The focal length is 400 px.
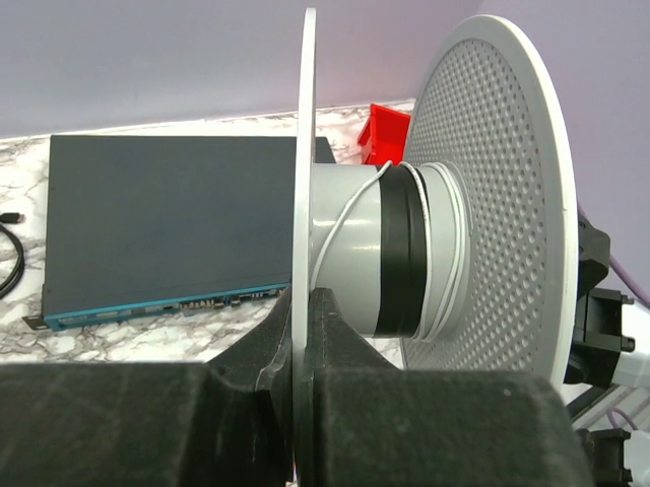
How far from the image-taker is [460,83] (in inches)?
6.25

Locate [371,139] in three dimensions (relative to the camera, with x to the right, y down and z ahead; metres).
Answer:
(0.080, -0.201, 0.735)

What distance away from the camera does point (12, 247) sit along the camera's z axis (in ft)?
1.709

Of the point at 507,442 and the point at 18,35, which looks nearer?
the point at 507,442

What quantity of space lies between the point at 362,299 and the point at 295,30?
0.654m

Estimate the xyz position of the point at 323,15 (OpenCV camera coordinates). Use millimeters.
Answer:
(-7, -398, 675)

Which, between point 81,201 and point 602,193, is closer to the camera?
point 81,201

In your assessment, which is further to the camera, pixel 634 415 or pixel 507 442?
pixel 634 415

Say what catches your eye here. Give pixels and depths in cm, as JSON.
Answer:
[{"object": "dark flat box", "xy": [164, 224], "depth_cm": 55.7}]

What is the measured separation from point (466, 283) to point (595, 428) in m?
0.689

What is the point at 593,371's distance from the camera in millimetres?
328

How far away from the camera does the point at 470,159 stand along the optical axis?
0.490 feet

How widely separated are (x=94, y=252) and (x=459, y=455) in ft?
1.866

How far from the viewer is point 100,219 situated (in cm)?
53.2

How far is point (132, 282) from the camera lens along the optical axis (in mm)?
502

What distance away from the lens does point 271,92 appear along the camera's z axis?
76.8cm

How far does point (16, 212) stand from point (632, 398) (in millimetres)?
1027

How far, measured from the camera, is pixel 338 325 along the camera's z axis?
104 millimetres
